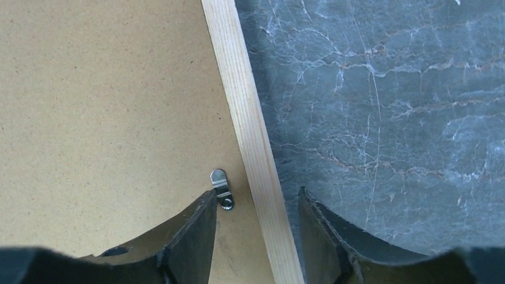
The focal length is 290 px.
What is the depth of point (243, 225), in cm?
16.4
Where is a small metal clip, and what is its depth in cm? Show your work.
Position in the image: (218, 178)
Opposite edges: (215, 169), (229, 209)
Apparent size = sqrt((229 - 215)^2 + (209 - 169)^2) = 42 px
Physical size: about 2.3 cm
Depth = focal length * physical size / apparent size = 290 * 2.3 / 42 = 15.9 cm
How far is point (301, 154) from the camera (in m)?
0.163
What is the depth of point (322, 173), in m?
0.164
